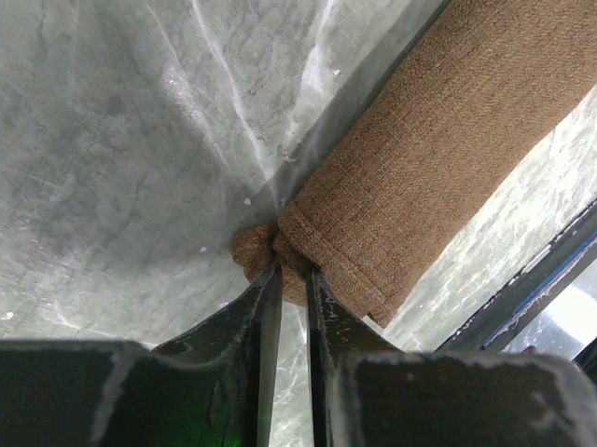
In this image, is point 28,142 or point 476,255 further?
point 476,255

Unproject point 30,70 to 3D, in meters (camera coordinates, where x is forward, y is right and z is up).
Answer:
(0.090, -0.059, 0.034)

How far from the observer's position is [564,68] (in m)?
0.140

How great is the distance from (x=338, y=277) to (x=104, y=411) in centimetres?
11.2

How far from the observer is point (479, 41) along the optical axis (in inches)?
4.91

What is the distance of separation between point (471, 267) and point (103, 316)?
0.226 metres

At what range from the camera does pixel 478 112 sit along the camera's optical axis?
135mm

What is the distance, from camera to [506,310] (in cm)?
34.8

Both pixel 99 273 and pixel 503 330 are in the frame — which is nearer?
pixel 99 273

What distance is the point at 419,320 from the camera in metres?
0.270

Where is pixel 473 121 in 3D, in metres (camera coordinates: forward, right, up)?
(0.135, 0.060, 0.035)

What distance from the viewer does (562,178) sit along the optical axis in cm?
26.7

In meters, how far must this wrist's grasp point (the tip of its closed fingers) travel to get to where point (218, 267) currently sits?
0.028

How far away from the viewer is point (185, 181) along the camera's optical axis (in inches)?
4.90

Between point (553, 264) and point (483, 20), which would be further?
point (553, 264)

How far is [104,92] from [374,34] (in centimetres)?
8.4

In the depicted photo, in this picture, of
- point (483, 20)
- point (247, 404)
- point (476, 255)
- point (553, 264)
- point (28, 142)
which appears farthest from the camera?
point (553, 264)

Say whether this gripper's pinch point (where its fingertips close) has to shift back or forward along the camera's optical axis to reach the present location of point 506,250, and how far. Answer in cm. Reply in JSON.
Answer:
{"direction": "forward", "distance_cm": 13.3}

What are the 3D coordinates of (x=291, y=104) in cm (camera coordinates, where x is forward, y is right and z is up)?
(12.9, -0.2, 3.8)

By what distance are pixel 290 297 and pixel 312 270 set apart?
2.4 centimetres

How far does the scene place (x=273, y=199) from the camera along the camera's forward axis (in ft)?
0.481

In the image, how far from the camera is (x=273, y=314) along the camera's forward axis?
0.413 ft

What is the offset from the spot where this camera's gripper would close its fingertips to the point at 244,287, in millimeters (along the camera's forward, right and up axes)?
(14, -20, -7)

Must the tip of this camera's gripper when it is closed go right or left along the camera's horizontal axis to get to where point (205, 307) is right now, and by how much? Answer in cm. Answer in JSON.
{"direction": "left", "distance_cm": 3.4}

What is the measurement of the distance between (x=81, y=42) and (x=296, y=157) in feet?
0.235

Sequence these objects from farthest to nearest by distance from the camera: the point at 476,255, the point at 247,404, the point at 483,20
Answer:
the point at 476,255 → the point at 483,20 → the point at 247,404
